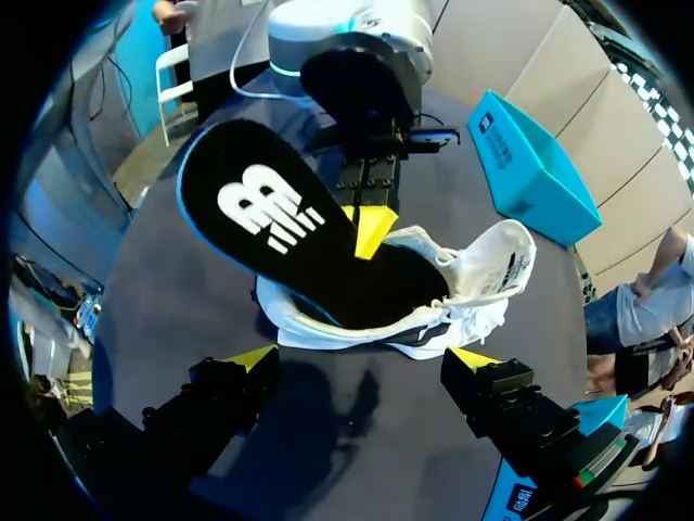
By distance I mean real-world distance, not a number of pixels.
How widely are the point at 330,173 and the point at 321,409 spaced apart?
12.66 inches

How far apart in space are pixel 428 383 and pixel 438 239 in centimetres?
20.3

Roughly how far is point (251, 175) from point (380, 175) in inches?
3.92

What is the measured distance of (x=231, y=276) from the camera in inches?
9.42

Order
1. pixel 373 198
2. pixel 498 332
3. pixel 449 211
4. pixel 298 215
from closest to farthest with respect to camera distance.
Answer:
pixel 298 215
pixel 373 198
pixel 498 332
pixel 449 211

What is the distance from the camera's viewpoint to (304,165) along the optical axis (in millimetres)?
99

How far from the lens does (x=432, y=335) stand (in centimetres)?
22.3

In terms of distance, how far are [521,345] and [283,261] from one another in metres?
0.371

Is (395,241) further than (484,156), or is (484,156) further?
(484,156)

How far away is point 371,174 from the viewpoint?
15.6 cm

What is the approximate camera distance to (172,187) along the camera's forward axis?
0.261 m

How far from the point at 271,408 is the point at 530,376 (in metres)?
0.235

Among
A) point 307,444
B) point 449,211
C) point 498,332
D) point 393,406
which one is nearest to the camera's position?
point 307,444

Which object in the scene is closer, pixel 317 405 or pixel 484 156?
pixel 317 405

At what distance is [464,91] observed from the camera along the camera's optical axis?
1.182 meters

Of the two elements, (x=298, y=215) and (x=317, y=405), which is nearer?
(x=298, y=215)

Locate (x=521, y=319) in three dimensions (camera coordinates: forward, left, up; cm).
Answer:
(30.7, -26.4, -8.8)

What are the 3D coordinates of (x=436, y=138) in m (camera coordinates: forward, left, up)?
(0.144, -0.055, 0.095)

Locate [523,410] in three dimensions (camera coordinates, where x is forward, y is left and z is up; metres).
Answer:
(0.047, -0.050, -0.045)

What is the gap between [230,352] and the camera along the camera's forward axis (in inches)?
8.15

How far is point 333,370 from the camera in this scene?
0.226m

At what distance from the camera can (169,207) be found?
0.248 meters

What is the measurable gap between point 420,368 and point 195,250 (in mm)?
318
